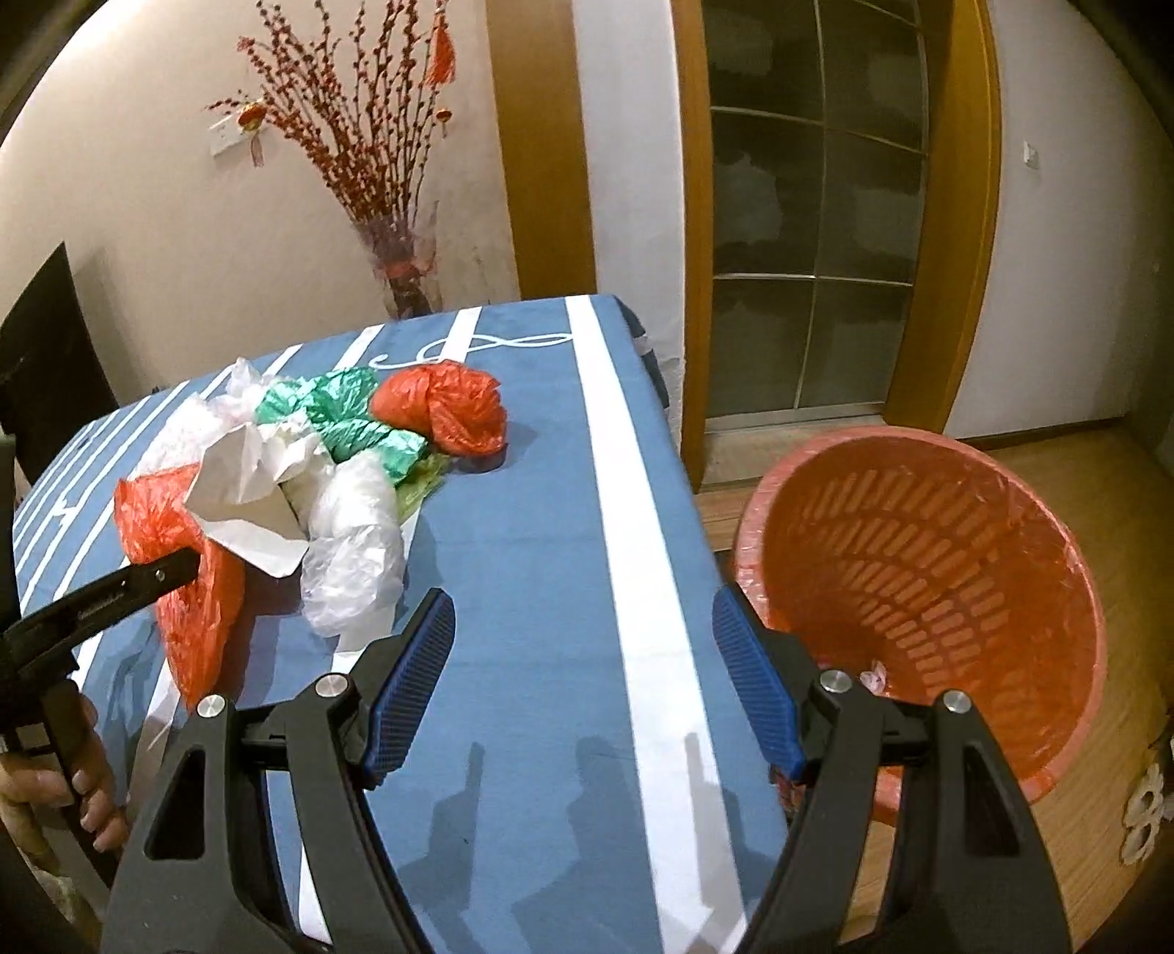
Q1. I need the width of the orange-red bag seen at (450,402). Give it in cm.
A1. 5.1

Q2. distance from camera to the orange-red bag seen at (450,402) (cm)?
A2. 26.4

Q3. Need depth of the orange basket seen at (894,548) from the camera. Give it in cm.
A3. 32.9

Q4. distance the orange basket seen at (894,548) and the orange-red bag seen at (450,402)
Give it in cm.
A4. 37.7

